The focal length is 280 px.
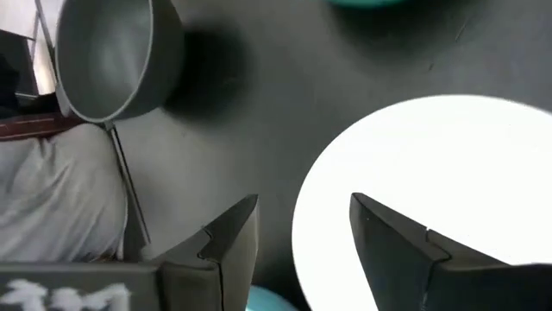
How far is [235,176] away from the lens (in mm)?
285

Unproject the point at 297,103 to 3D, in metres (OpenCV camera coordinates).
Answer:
(0.018, -0.047, 0.246)

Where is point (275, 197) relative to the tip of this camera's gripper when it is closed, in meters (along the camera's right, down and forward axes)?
(-0.013, 0.020, 0.154)

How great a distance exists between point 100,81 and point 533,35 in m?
0.382

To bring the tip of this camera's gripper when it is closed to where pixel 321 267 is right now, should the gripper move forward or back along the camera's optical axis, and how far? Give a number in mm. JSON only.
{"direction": "forward", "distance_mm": 68}

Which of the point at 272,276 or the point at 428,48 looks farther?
the point at 272,276

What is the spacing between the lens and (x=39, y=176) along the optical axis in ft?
1.396

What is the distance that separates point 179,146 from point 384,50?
234 mm

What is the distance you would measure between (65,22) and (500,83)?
39.7 centimetres

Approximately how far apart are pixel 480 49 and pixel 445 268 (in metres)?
0.188

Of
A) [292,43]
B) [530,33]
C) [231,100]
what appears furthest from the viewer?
[231,100]

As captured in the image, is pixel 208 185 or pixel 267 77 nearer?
pixel 267 77

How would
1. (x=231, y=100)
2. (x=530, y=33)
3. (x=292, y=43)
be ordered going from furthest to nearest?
(x=231, y=100)
(x=292, y=43)
(x=530, y=33)

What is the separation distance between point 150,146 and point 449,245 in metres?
0.347

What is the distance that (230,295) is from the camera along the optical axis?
6.5 cm

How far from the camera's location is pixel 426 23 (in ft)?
0.640

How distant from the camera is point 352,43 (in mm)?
221

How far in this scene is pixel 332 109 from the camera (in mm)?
232

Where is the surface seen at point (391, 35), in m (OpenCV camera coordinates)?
(0.085, -0.091, 0.207)

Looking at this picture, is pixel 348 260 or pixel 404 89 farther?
pixel 404 89

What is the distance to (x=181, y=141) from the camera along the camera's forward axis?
318mm

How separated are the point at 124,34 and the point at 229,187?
0.706 feet

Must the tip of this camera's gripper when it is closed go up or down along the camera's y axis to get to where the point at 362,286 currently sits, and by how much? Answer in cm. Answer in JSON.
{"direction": "down", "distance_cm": 6.2}

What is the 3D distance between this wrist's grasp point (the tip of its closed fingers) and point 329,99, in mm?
144

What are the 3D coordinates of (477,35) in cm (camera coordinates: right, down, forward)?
(13.3, -8.0, 18.2)

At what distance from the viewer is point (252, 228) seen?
85 millimetres

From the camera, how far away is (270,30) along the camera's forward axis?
0.255 m
